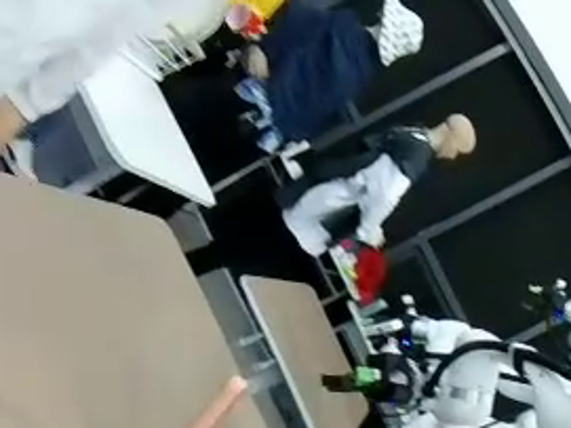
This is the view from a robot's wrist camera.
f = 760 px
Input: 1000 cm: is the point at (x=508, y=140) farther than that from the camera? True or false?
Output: False.
